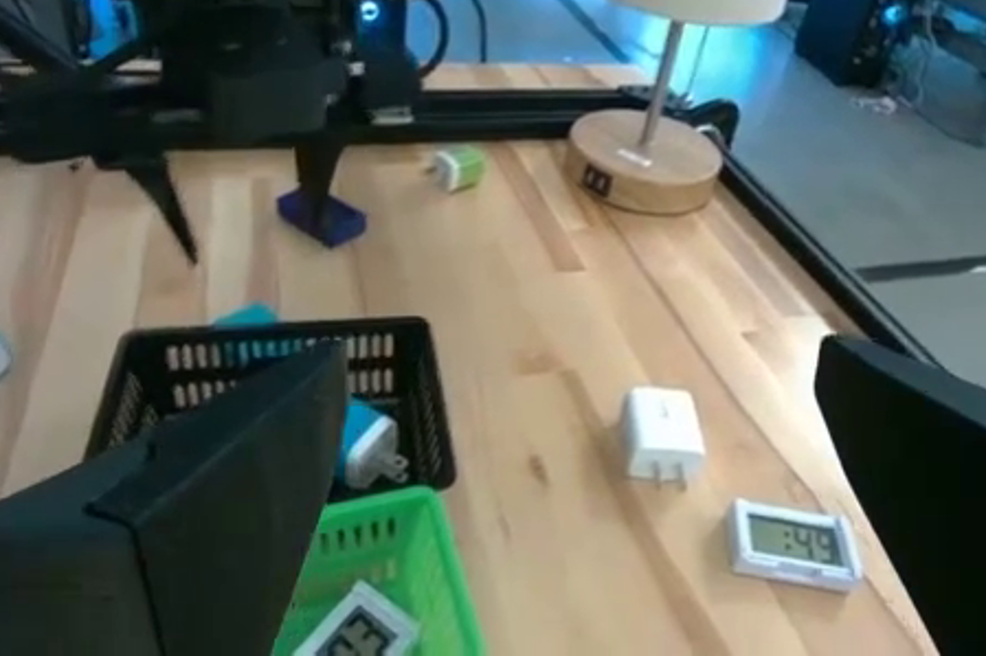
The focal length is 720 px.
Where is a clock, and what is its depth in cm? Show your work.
Location: (789, 545)
Edges: (730, 534), (858, 557)
Size in the image = √((858 - 730)² + (557 - 534)²) = 130 px
Actual size ≈ 6.5 cm
Distance from the camera = focal length × actual size / size in the image = 720 × 6.5 / 130 = 36.0 cm
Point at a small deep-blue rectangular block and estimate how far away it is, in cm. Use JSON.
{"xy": [345, 220], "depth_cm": 53.2}
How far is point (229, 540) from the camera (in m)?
0.073
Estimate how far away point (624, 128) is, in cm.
67.3
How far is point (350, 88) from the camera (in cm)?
36.3
